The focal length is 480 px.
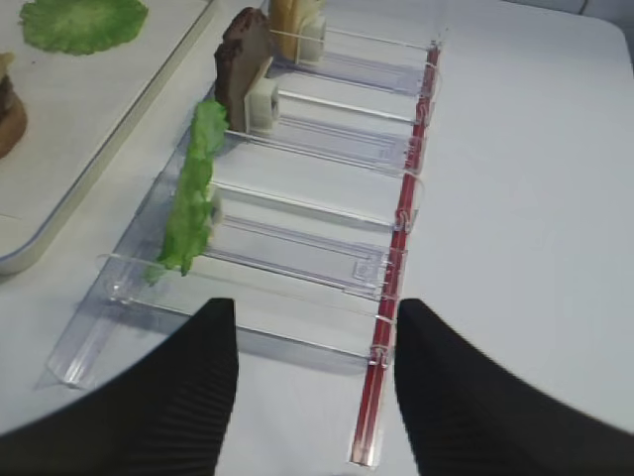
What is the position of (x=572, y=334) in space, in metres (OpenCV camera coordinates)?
(0.164, 0.073, 0.317)

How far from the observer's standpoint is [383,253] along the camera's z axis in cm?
34.3

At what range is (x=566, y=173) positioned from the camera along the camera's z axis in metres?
0.41

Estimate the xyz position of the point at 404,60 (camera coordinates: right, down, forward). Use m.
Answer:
(0.084, -0.160, 0.480)

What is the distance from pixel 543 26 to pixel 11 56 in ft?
1.69

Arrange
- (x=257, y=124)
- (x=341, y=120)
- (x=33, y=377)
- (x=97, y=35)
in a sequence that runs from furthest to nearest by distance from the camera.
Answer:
(x=97, y=35) > (x=341, y=120) > (x=257, y=124) > (x=33, y=377)

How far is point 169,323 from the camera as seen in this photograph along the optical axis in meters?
0.30

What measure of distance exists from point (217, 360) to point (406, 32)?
0.48 metres

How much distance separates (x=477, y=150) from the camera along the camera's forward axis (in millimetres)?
413

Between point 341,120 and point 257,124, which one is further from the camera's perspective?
point 341,120

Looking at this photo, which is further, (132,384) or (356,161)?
(356,161)

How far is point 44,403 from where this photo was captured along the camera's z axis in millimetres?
267

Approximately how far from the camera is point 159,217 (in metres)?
0.35

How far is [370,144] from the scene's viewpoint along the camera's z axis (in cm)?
40.8

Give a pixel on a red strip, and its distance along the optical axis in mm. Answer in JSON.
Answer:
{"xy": [402, 238], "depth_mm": 352}

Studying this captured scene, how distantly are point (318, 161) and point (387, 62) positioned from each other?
0.502ft

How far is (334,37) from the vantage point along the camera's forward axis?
0.49 metres

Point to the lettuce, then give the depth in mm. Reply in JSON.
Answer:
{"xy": [194, 198], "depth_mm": 246}

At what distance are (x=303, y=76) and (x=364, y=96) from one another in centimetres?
6.1
